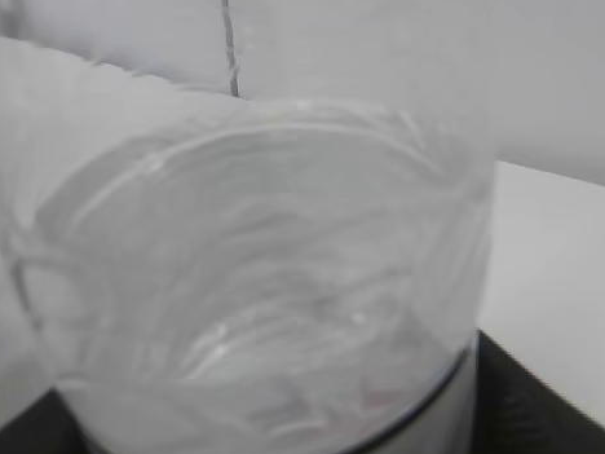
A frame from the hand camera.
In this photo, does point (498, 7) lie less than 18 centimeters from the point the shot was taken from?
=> Nope.
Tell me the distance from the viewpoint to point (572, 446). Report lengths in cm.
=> 7.8 centimeters.
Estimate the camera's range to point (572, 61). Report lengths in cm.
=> 36.0 centimeters.
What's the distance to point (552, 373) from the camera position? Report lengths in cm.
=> 24.6 centimeters.
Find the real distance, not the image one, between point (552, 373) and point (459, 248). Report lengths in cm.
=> 8.5 centimeters.
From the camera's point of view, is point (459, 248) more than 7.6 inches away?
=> Yep.
